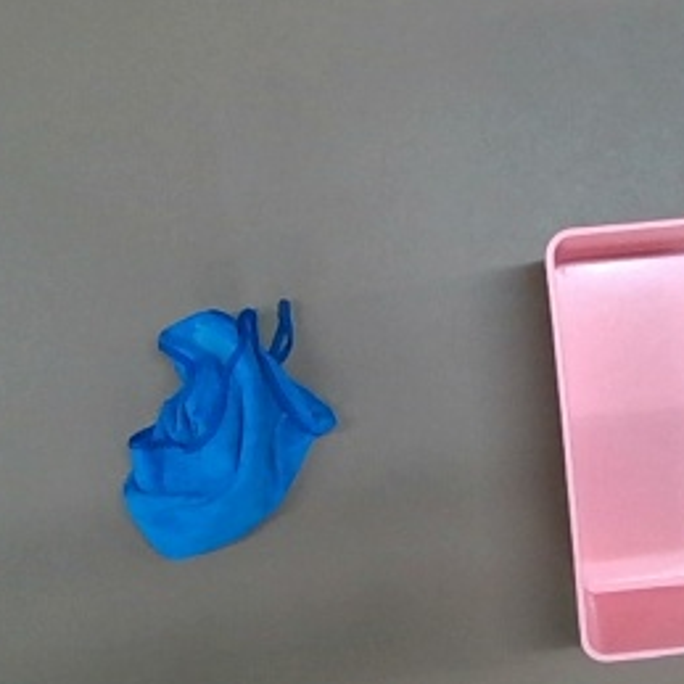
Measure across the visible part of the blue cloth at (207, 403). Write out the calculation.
Physical span ≈ 13.3 cm
Edge pixels: (176, 324), (255, 523)
Apparent span = √((255 − 176)² + (523 − 324)²) = 214 px
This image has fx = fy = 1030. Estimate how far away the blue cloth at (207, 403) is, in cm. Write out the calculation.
Depth = focal length × physical span ÷ apparent span = 1030 × 13.3 ÷ 214 = 64.0 cm
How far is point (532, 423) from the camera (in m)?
0.655
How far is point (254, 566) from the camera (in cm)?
67.0
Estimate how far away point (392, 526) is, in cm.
66.6
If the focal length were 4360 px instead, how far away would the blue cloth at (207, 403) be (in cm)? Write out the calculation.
Depth = focal length × physical span ÷ apparent span = 4360 × 13.3 ÷ 214 = 271.0 cm
